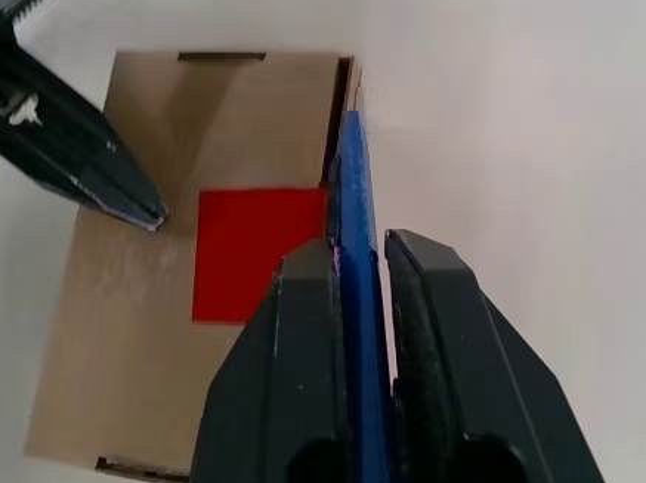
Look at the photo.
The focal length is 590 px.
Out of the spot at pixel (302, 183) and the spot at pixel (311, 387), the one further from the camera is the spot at pixel (302, 183).
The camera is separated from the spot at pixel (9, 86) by 17.6 cm.
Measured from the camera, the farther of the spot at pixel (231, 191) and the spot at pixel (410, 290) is the spot at pixel (231, 191).
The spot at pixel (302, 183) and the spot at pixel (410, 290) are 10.6 cm apart.
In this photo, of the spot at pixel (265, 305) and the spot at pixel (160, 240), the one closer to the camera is the spot at pixel (265, 305).
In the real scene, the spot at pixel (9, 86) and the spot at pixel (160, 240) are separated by 6.5 cm, point to point.
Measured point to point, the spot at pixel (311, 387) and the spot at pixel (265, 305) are 1.6 cm apart.
